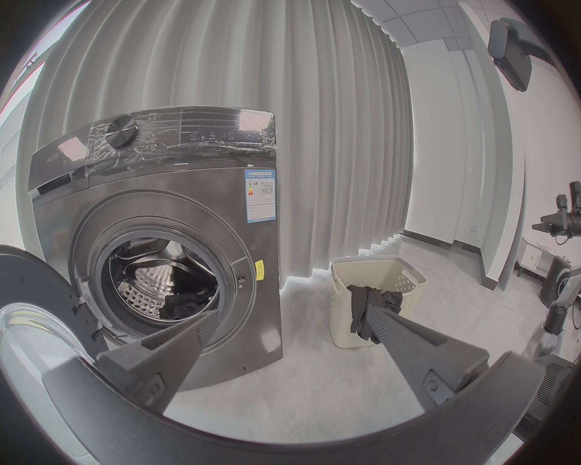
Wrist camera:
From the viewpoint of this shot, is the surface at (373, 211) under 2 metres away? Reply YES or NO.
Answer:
YES
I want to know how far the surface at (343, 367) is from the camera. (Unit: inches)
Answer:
It's about 19.6 inches away.
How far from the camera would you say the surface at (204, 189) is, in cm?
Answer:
Roughly 26.0 centimetres from the viewpoint.
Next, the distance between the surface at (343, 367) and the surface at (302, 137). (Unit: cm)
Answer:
Close to 114.7 centimetres.
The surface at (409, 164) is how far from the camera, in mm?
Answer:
Somewhere near 1664 millimetres.
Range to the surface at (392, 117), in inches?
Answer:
Its depth is about 46.2 inches.
